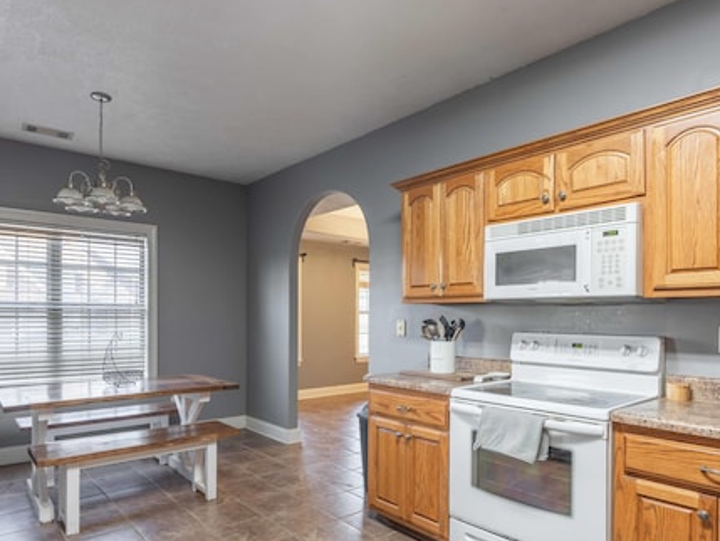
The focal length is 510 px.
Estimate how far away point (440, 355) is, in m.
3.21
